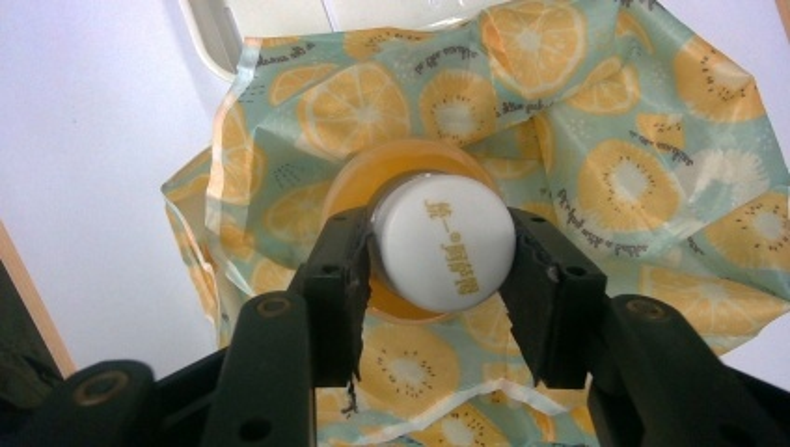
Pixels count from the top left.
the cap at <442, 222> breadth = 3.1cm
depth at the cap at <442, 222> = 8.9cm
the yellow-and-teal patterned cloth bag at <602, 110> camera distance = 20.7cm
